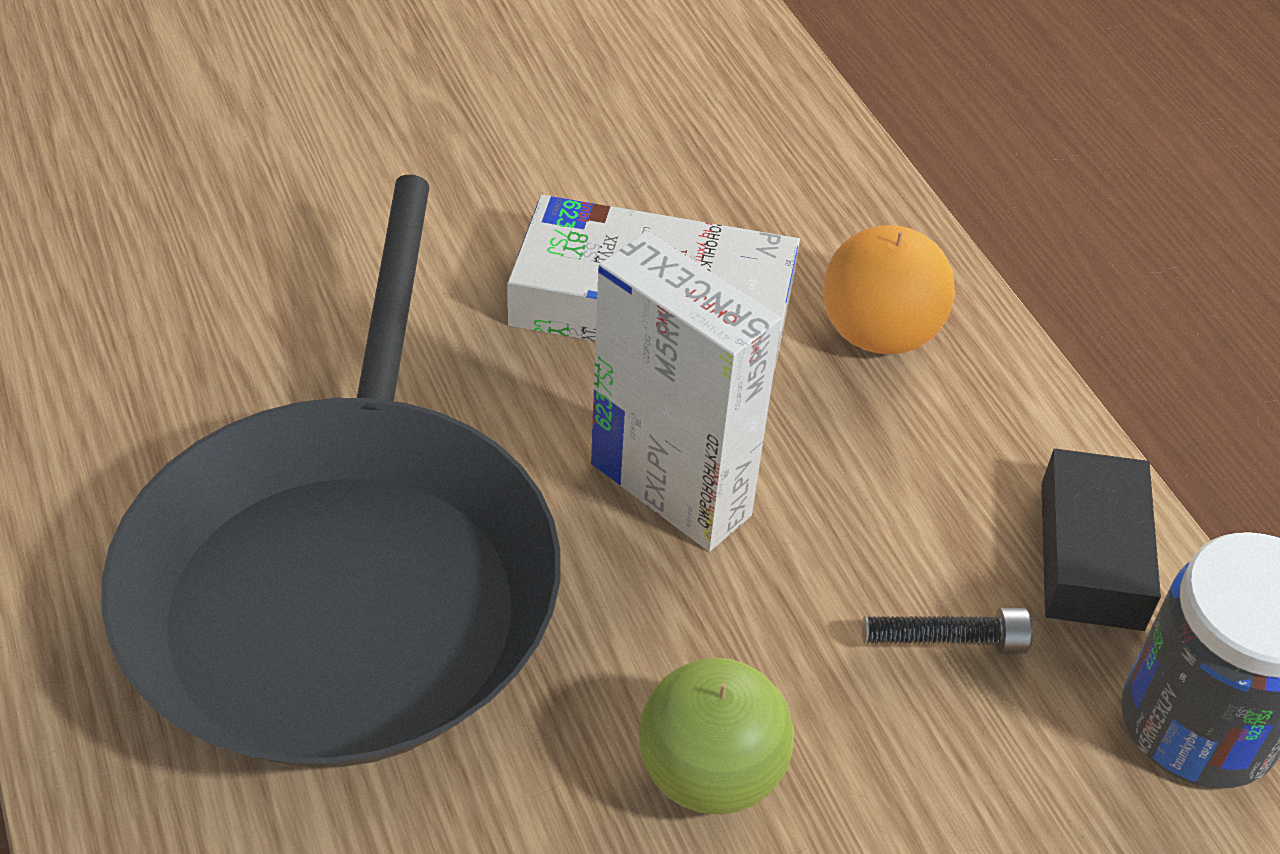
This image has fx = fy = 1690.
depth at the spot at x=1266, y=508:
201.4 centimetres
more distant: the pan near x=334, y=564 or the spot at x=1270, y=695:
the pan near x=334, y=564
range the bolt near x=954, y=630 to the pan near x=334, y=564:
34.4 centimetres
